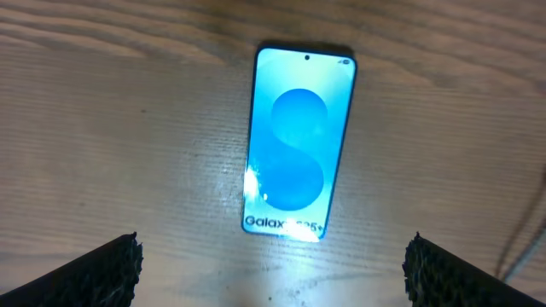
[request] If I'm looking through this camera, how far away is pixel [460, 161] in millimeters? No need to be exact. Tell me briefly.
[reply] The distance from the camera to pixel [460, 161] is 233 mm.
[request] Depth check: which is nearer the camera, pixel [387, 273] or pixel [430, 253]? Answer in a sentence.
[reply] When pixel [387, 273] and pixel [430, 253] are compared by distance to the camera, the closer is pixel [430, 253].
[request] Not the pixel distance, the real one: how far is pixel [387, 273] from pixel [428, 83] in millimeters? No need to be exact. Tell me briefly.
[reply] Pixel [387, 273] and pixel [428, 83] sit about 181 mm from each other.
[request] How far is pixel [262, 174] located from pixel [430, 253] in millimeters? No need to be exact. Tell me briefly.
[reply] The 3D distance between pixel [262, 174] and pixel [430, 253] comes to 159 mm.
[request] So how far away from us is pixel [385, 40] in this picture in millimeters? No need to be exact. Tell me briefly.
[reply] Along the camera's viewing axis, pixel [385, 40] is 204 mm out.
